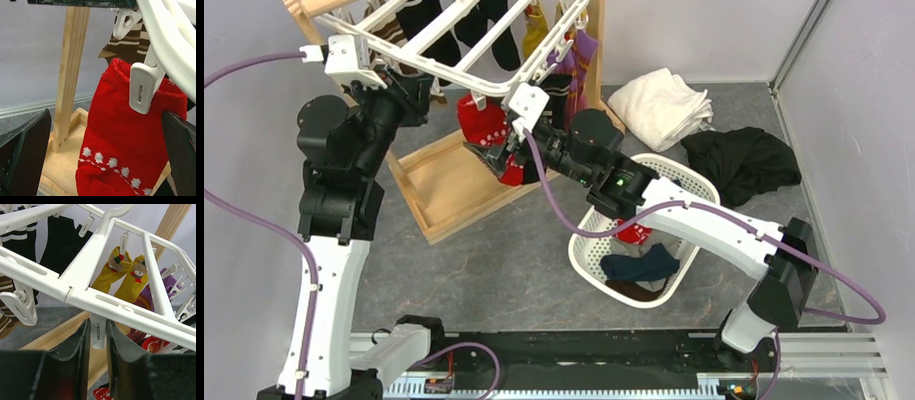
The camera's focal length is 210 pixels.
Prompt: Which way is the white clip peg at (x=143, y=87), left or right of the gripper jaws?
Response: right

Prompt: the depth at the white clip peg at (x=143, y=87), in centimetres?
Response: around 13.0 cm

